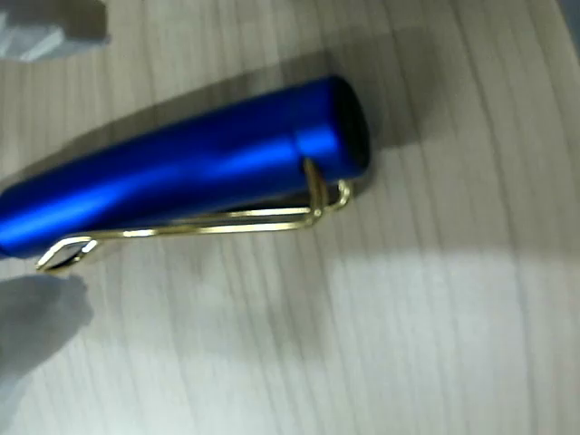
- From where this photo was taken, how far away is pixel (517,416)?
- Approximately 61 millimeters.
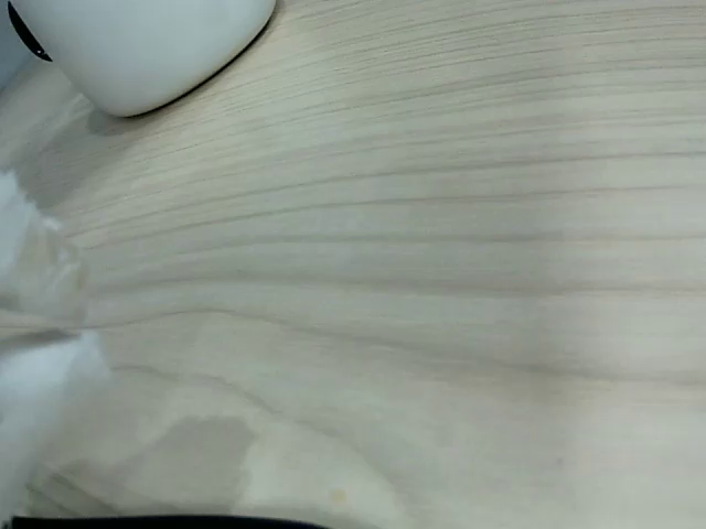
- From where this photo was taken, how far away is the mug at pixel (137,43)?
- Approximately 171 millimeters.
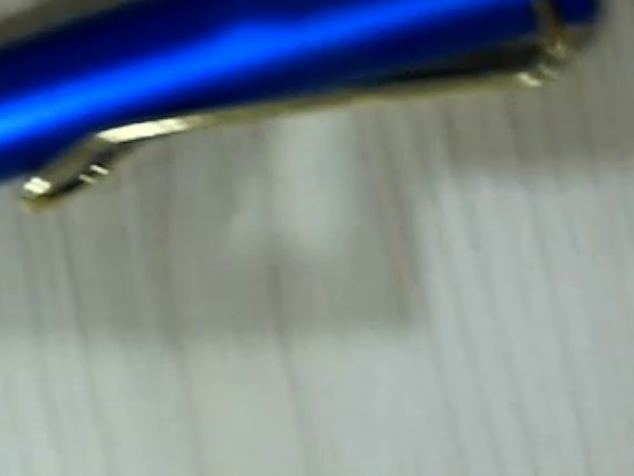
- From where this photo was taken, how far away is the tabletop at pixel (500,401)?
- Approximately 97 millimeters.
